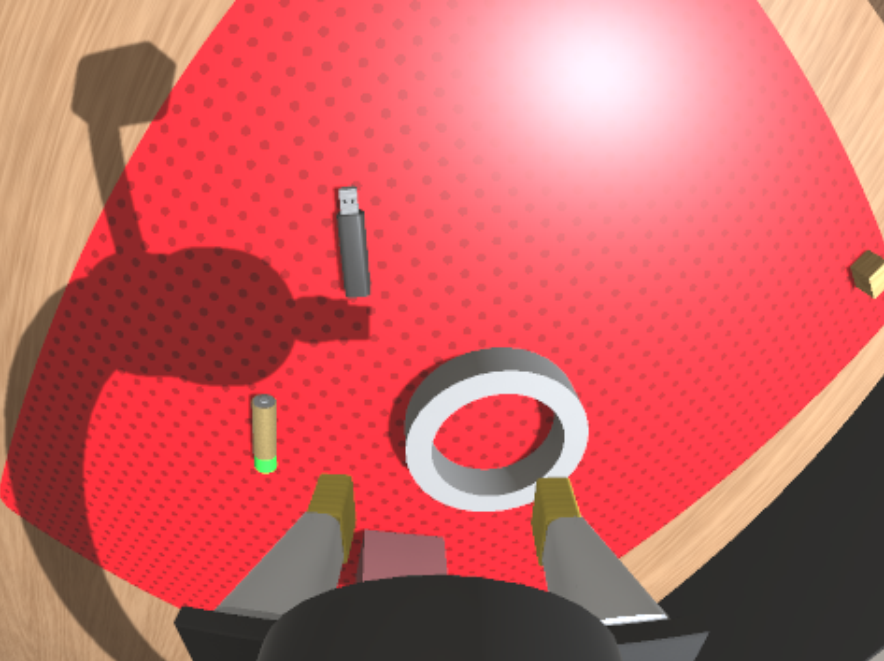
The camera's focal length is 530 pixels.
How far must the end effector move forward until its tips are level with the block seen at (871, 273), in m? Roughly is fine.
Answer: 0.14
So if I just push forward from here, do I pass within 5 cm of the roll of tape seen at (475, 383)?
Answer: Yes.
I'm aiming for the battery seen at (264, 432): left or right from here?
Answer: left
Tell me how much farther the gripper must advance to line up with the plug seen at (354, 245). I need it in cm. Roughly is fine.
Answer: 12
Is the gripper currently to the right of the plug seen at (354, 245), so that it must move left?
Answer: Yes.
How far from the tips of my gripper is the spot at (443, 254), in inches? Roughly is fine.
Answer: 6
